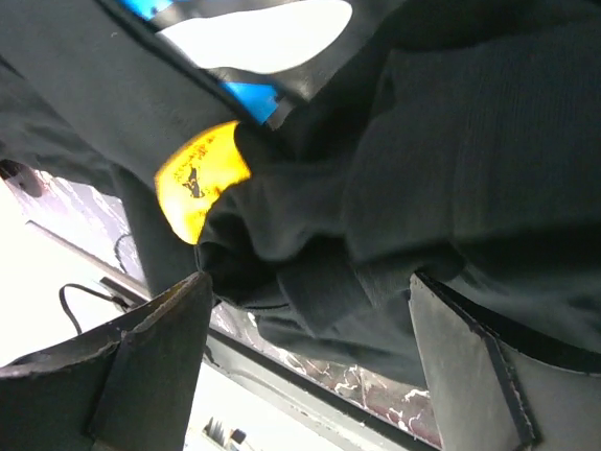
At what distance from the camera does the point at x=221, y=273 appear? A rough figure will do.
0.17m.
Compared to the point at x=561, y=28, how much farther from the lens is the point at x=429, y=187? A rough figure will do.
0.02m.
Along the viewing direction, how far away is the point at x=477, y=379? A rough figure will do.
0.09m.
